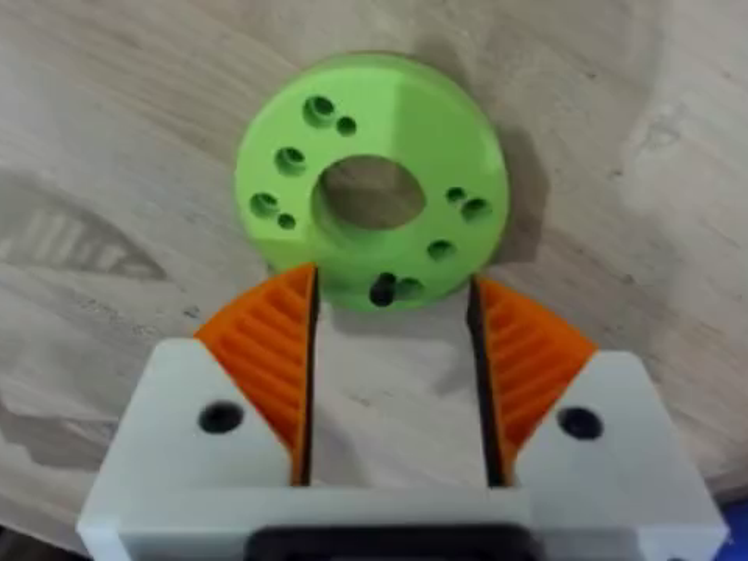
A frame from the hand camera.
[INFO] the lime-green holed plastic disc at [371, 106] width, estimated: 9 cm.
